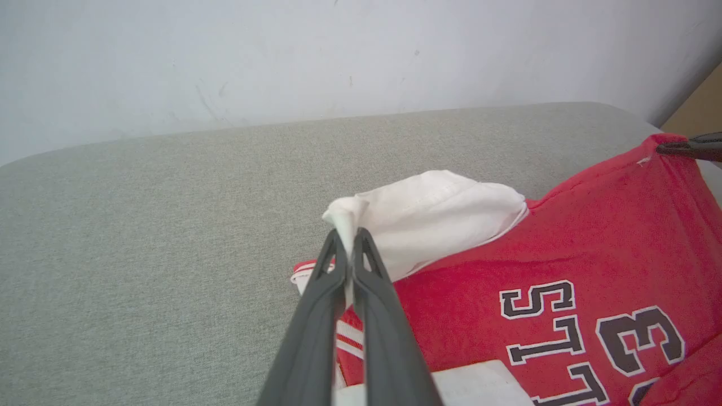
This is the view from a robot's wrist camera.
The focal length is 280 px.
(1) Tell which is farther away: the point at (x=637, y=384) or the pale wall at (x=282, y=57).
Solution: The pale wall at (x=282, y=57).
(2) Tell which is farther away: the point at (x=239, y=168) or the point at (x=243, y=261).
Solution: The point at (x=239, y=168).
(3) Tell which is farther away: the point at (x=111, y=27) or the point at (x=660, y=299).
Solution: The point at (x=111, y=27).
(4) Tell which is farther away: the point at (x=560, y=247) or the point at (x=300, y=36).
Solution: The point at (x=300, y=36).
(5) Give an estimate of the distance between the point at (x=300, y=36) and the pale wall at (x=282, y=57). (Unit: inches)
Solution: 2 inches.
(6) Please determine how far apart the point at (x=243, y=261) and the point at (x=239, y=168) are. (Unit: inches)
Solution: 5 inches.
